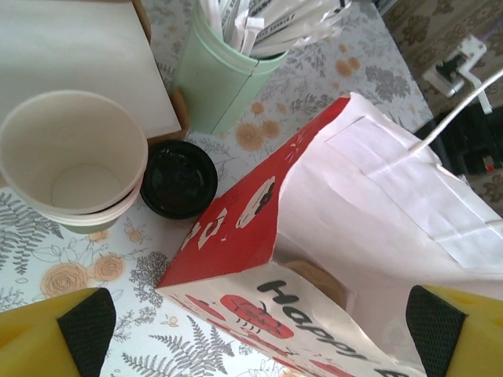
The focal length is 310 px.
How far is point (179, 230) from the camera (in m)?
0.369
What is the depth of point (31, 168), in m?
0.228
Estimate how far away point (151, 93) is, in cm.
36.6
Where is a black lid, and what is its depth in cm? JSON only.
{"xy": [181, 180], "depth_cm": 36.9}
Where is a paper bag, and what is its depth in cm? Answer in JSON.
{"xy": [343, 200], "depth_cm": 25.6}
